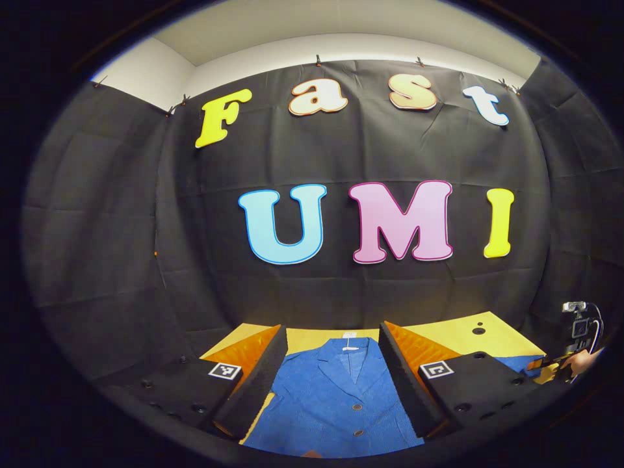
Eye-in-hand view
Q: distance from camera to the spot at pixel [470, 212]? Use a full sentence.
A: The depth at the spot at pixel [470, 212] is 0.57 metres.
Q: What's the camera's distance to the black cloth wall at [370, 163]? Use a full sentence.
A: The distance from the camera to the black cloth wall at [370, 163] is 0.64 metres.
Q: The wooden table at [487, 335] is how far from the camera? Use a full sentence.
A: By my estimate, the wooden table at [487, 335] is 0.47 metres from the camera.
Q: Estimate the camera's range to the spot at pixel [179, 198]. Use a full sentence.
A: The spot at pixel [179, 198] is at a depth of 0.86 metres.
Q: how about the spot at pixel [428, 263], is it farther than 1 metre from the camera
Yes or no?
A: No
Q: Find the distance between the spot at pixel [503, 221] and the camera. Use a full sentence.
A: In this image, the depth of the spot at pixel [503, 221] is roughly 0.53 metres.
